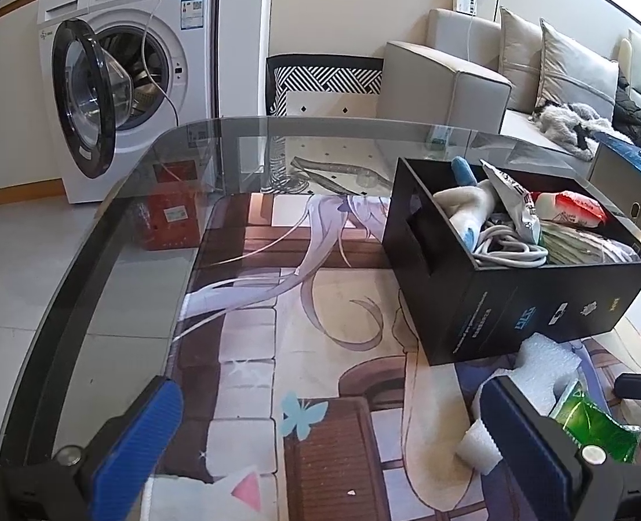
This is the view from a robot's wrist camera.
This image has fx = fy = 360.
The camera is separated from point (381, 394) by 17.6 centimetres.
Between point (401, 330) and point (354, 407), the one that comes first in depth is point (354, 407).
Point (618, 429) is at a depth of 12.7 centimetres.
